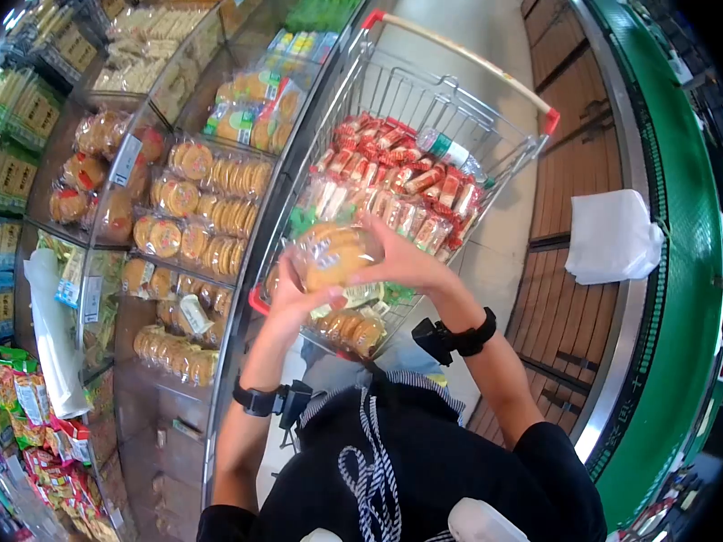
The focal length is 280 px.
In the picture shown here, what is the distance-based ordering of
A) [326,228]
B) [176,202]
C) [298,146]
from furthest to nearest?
[298,146] > [176,202] > [326,228]

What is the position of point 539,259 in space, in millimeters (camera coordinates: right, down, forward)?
(964, -68, 1279)

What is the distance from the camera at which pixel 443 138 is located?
1.984 feet

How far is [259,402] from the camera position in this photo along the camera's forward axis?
307mm

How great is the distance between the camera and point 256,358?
12.19 inches

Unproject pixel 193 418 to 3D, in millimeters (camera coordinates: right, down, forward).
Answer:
(-557, 498, 710)

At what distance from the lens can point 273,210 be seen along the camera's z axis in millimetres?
735

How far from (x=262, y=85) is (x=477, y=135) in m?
0.569

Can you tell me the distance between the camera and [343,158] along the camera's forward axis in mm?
659

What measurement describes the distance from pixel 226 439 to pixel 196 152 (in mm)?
578

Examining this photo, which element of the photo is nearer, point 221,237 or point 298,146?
point 221,237

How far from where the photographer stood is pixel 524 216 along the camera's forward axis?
1.422 meters

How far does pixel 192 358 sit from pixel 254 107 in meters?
0.679

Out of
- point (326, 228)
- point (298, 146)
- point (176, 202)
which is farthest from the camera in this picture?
point (298, 146)

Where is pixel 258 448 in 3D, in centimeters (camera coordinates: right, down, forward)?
(-13.6, 24.2, 30.2)

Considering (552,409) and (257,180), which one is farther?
(552,409)

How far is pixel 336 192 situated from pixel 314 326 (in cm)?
33.2

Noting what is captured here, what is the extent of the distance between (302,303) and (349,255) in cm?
7.9

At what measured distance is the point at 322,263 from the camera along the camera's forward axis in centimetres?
30.5

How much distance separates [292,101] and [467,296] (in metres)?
0.689

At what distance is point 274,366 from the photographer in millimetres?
321

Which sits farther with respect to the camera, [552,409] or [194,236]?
[552,409]

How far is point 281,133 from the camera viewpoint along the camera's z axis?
2.115 ft
